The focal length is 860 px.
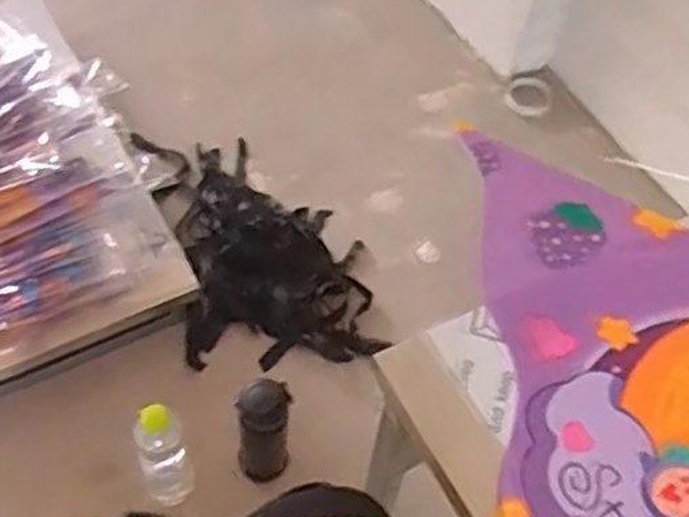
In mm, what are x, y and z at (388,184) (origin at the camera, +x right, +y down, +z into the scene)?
(72, -123, 1437)

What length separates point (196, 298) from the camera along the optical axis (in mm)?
1219

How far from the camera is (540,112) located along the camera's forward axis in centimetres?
156.7

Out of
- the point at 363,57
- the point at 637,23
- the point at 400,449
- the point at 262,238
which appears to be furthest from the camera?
the point at 363,57

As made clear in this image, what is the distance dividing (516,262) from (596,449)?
19.7 cm

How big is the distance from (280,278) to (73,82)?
425 mm

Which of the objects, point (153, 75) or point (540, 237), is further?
point (153, 75)

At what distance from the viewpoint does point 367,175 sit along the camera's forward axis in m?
1.448

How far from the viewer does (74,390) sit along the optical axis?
1.193 meters

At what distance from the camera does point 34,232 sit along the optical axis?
114.4 cm

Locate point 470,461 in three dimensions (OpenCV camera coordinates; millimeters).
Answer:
(106, 171, 730)

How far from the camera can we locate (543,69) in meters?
1.578

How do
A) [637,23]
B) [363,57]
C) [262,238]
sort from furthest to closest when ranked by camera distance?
[363,57], [637,23], [262,238]

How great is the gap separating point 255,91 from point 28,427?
2.482 ft

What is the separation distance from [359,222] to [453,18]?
0.455 m

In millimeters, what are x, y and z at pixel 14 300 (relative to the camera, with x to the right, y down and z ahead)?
(-433, 54, 1105)

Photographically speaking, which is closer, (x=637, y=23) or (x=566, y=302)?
(x=566, y=302)

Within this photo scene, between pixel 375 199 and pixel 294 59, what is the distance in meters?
0.371

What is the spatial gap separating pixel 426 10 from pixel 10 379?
100.6 centimetres

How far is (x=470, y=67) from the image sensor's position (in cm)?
160.6

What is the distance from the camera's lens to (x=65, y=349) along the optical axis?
45.88 inches

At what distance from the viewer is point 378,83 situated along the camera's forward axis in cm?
160.9

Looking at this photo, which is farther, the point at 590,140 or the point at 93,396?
the point at 590,140
